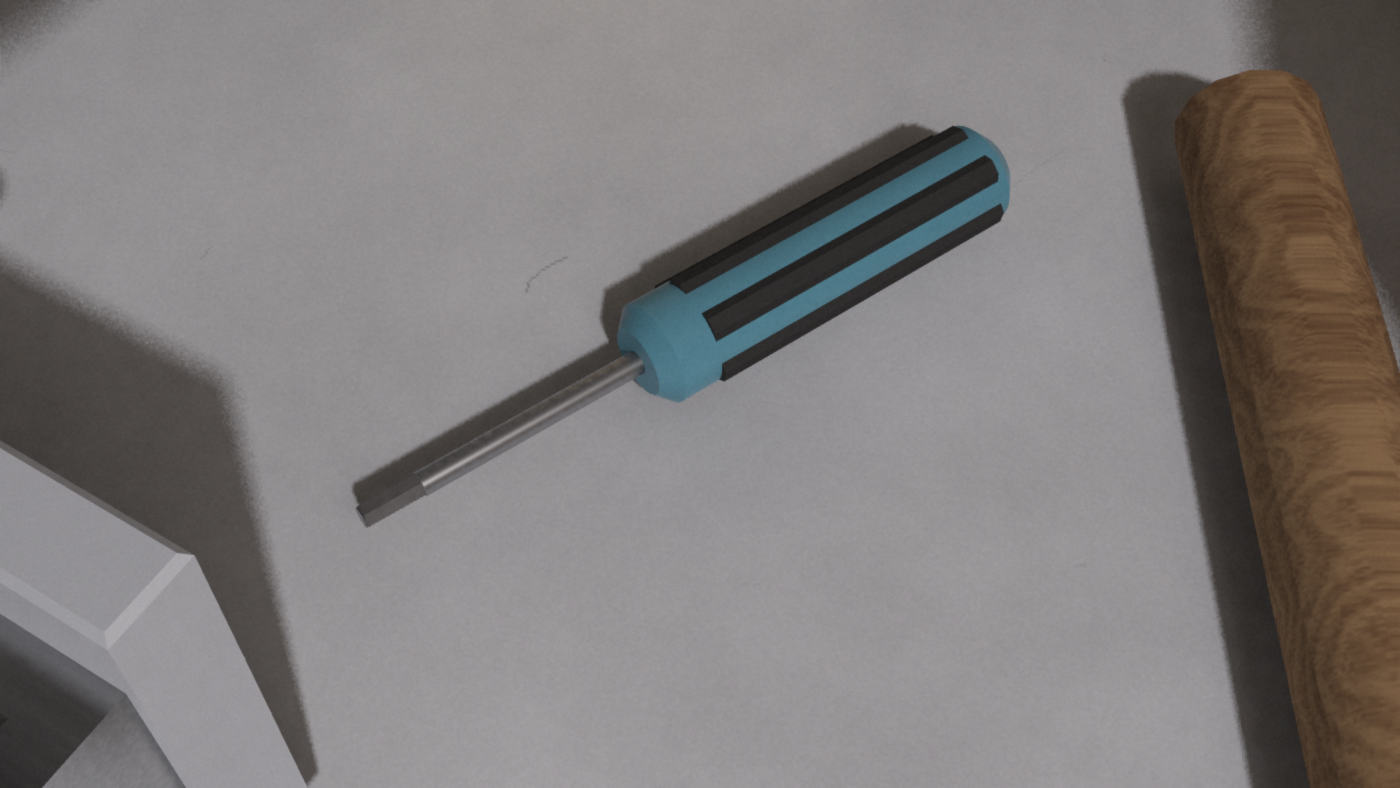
Along the viewing direction, how far away is pixel (x=1330, y=303)?
Options: 24 cm | 12 cm
Answer: 24 cm
What distance is the screwdriver at pixel (x=767, y=289) from the camera at?
Options: 26 cm | 13 cm
Answer: 26 cm
Camera-to-pixel (x=214, y=219) range?
Options: 43 cm | 29 cm | 64 cm | 95 cm
Answer: 29 cm
Which one is more in the foreground, pixel (x=1390, y=502) or pixel (x=1069, y=108)?
Options: pixel (x=1390, y=502) | pixel (x=1069, y=108)
Answer: pixel (x=1390, y=502)
Tell me if pixel (x=969, y=165) is nearer to the camera than 20 cm.
Options: No | Yes
Answer: No
